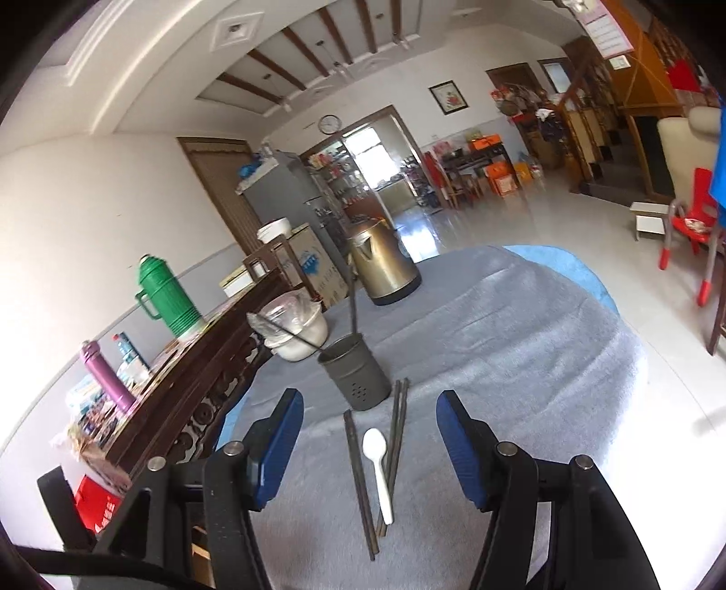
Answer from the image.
From where the picture was taken, point x=321, y=253 is about 9 feet away.
From point x=517, y=340 to point x=257, y=404 it is 2 feet.
Point x=257, y=404 appears at a camera distance of 2 feet.
Comparing point x=305, y=158 and point x=442, y=293, the more distant object is point x=305, y=158.
Of point x=304, y=258 and point x=517, y=340, the more remote from the camera is point x=304, y=258.
Looking through the camera, point x=447, y=193 is about 13 feet away.
